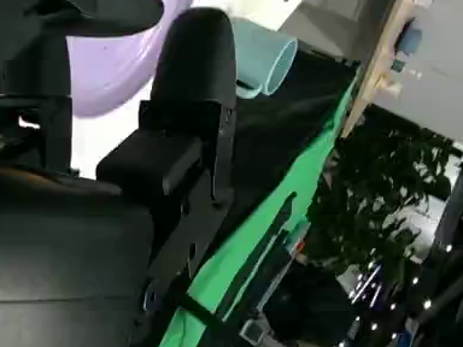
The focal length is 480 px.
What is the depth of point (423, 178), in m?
3.08
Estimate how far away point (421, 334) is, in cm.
395.5
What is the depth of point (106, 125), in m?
0.47
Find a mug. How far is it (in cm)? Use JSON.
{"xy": [264, 50], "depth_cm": 54.6}
